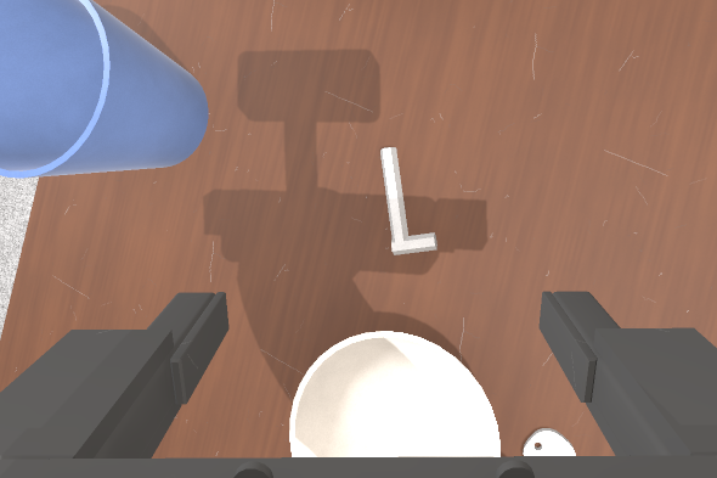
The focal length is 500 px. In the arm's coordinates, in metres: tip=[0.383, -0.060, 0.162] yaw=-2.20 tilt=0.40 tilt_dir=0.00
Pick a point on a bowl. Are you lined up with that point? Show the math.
Bowl: at (390, 403)
Spot straight below the gripper: (446, 263)
Error right in the picture ~ -0.029 m
Error up in the picture ~ -0.073 m
Picture right, in the arm's axes = (cos(yaw), sin(yaw)) = (cos(-2.20), sin(-2.20)) = (-0.589, -0.808)
Picture up, in the arm's axes = (-sin(yaw), cos(yaw)) = (0.808, -0.589)
Move = error right * picture right + error up * picture up = -0.029 * (-0.589, -0.808) + (-0.073) * (0.808, -0.589) = (-0.042, 0.066) m
Target = tip + move = (0.383, -0.060) + (-0.042, 0.066) = (0.341, 0.006) m
Length of the move = sqrt((-0.042)**2 + 0.066**2) = 0.078 m
Lined up (within 0.02 m)? 0.078 >= 0.02, so no
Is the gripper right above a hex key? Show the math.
Hex key: at (399, 212)
Spot straight below the gripper: (446, 263)
Error right in the picture ~ -0.024 m
Error up in the picture ~ 0.027 m
Picture right, in the arm's axes = (cos(yaw), sin(yaw)) = (cos(-2.20), sin(-2.20)) = (-0.589, -0.808)
Picture up, in the arm's axes = (-sin(yaw), cos(yaw)) = (0.808, -0.589)
Move = error right * picture right + error up * picture up = -0.024 * (-0.589, -0.808) + 0.027 * (0.808, -0.589) = (0.036, 0.003) m
Target = tip + move = (0.383, -0.060) + (0.036, 0.003) = (0.419, -0.057) m
Length of the move = sqrt(0.036**2 + 0.003**2) = 0.036 m
Lined up (within 0.02 m)? 0.036 >= 0.02, so no
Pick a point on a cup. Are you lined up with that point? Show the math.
Cup: at (68, 82)
Spot straight below the gripper: (446, 263)
Error right in the picture ~ -0.205 m
Error up in the picture ~ 0.098 m
Picture right, in the arm's axes = (cos(yaw), sin(yaw)) = (cos(-2.20), sin(-2.20)) = (-0.589, -0.808)
Picture up, in the arm's axes = (-sin(yaw), cos(yaw)) = (0.808, -0.589)
Move = error right * picture right + error up * picture up = -0.205 * (-0.589, -0.808) + 0.098 * (0.808, -0.589) = (0.200, 0.108) m
Target = tip + move = (0.383, -0.060) + (0.200, 0.108) = (0.583, 0.048) m
Length of the move = sqrt(0.200**2 + 0.108**2) = 0.227 m
Lined up (within 0.02 m)? 0.227 >= 0.02, so no
